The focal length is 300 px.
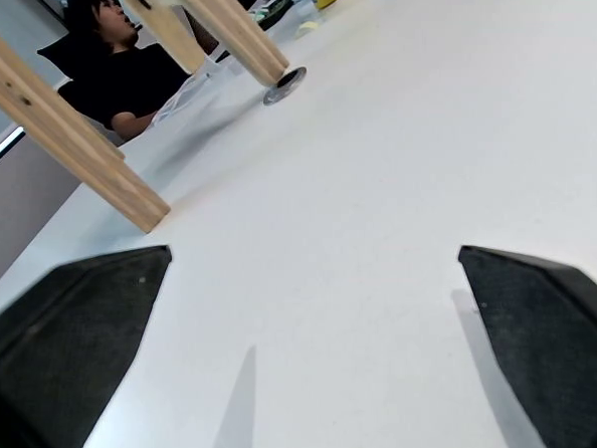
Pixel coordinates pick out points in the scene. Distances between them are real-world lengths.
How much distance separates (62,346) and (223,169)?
26.4 centimetres

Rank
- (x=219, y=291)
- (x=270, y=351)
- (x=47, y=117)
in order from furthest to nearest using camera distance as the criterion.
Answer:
(x=47, y=117)
(x=219, y=291)
(x=270, y=351)

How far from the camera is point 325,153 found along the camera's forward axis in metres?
0.21

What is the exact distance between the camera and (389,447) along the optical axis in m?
0.09

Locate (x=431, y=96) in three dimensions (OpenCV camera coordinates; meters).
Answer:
(0.078, -0.074, 0.182)

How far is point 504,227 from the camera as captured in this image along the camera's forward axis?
108 mm

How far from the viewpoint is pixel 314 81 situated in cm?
31.4

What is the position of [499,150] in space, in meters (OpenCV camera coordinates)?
(0.085, -0.031, 0.131)

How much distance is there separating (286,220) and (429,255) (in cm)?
9.1

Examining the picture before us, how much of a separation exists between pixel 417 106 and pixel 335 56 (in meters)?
0.18

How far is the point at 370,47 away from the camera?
283 mm

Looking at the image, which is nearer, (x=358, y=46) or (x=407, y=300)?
(x=407, y=300)

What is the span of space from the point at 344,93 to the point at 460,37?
0.278 feet

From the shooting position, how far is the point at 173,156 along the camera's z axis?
460 mm

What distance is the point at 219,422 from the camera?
12.4 cm

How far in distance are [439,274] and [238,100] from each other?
0.40 metres

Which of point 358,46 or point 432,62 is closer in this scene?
point 432,62

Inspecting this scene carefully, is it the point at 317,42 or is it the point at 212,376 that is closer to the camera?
the point at 212,376

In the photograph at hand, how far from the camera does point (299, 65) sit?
0.38m

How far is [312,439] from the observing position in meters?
0.10

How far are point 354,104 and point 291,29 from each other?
378 mm

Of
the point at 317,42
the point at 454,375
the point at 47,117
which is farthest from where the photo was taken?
the point at 317,42

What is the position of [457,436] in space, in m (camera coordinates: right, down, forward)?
(0.043, 0.057, 0.078)
